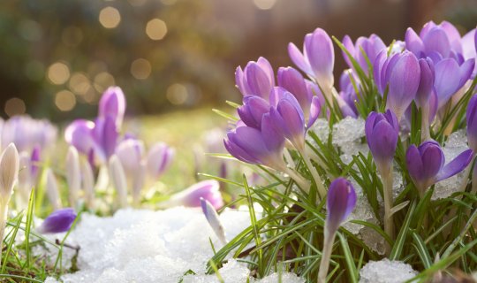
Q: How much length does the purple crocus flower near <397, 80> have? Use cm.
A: 3.6 cm
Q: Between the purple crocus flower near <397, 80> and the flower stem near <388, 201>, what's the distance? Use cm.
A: 6.9 cm
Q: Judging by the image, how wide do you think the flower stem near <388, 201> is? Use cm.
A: 0.5 cm
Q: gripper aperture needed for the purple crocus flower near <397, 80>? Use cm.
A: 2.5 cm
